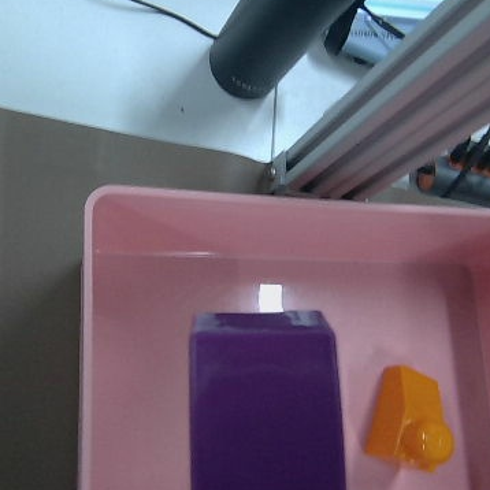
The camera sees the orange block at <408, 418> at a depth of 41.5 cm.
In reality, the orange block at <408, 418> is 5.5 cm wide.
